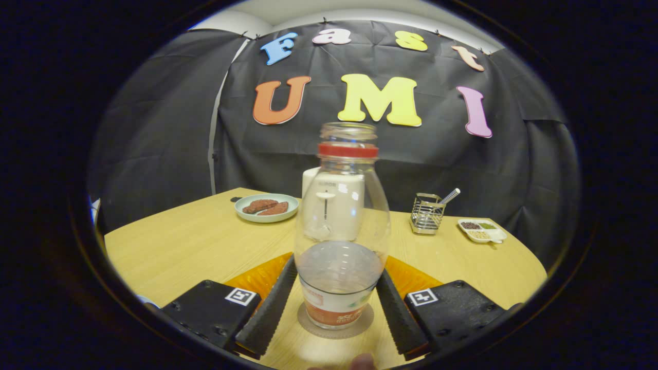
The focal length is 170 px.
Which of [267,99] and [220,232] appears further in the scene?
[267,99]

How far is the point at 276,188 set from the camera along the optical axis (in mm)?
754

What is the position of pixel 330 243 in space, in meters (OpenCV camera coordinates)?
(-0.002, 0.033, 0.089)

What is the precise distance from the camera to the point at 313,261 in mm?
91

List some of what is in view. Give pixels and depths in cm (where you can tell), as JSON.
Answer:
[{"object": "wooden worktop", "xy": [195, 247], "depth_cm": 24.8}, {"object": "round grey coaster", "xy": [337, 333]}, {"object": "red neck ring", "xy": [348, 151]}]

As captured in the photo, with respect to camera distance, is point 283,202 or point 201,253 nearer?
point 201,253

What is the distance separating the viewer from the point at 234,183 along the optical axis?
32.72 inches

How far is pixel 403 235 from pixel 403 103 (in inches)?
22.89

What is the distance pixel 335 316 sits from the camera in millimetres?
102

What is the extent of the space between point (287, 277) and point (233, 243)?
0.866 feet

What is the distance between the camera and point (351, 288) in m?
0.091

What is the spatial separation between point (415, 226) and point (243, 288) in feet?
1.372

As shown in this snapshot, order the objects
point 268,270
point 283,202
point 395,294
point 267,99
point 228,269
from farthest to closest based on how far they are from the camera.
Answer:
1. point 267,99
2. point 283,202
3. point 228,269
4. point 268,270
5. point 395,294

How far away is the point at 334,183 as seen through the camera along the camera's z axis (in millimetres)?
86

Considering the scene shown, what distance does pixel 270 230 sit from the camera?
0.356 m

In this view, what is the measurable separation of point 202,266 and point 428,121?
84.7 centimetres

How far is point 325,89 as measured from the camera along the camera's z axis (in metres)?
0.629

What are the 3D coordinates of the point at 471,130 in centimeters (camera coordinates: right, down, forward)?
(58.2, -29.5, 49.1)
